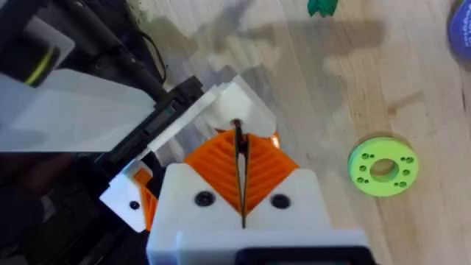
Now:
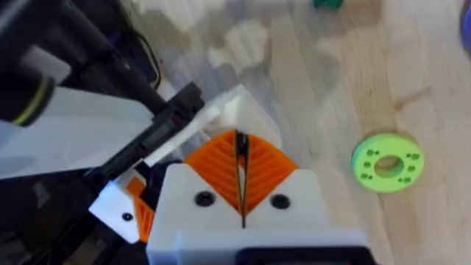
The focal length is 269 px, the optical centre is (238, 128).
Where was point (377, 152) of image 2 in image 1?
[373, 155]
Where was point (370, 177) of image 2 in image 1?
[366, 181]
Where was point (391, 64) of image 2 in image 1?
[384, 69]
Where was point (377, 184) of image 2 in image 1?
[373, 188]
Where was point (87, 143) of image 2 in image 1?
[93, 119]
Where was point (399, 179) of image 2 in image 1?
[395, 184]
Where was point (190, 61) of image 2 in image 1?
[193, 65]
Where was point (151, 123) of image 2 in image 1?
[153, 109]
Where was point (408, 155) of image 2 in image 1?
[402, 159]
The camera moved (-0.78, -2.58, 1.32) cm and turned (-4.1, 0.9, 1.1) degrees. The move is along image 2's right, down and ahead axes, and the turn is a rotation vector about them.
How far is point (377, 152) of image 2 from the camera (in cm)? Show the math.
Match in image 1: (373, 155)
Lens distortion: small
With the camera's turn undone = (373, 155) rotated by (4.1, -0.9, -1.1) degrees = (367, 133)
Disparity in y = 133 − 152 = -19 px
Pixels from centre = 133 − 128 = 5 px
Depth = (focal length × move down − pixels from centre × move ahead) ÷ disparity = (269 × (-2.58) − 5 × 1.32) ÷ (-19) = (-694.02 − 6.6) ÷ (-19) = -700.62 ÷ (-19) = 36.9 cm
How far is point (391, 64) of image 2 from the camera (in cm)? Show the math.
Match in image 1: (384, 69)
Lens distortion: small
With the camera's turn undone = (384, 69) rotated by (4.1, -0.9, -1.1) degrees = (380, 46)
Disparity in y = 46 − 64 = -18 px
Pixels from centre = 46 − 128 = -82 px
Depth = (focal length × move down − pixels from centre × move ahead) ÷ disparity = (269 × (-2.58) − (-82) × 1.32) ÷ (-18) = (-694.02 − (-108.24)) ÷ (-18) = -585.78 ÷ (-18) = 32.5 cm
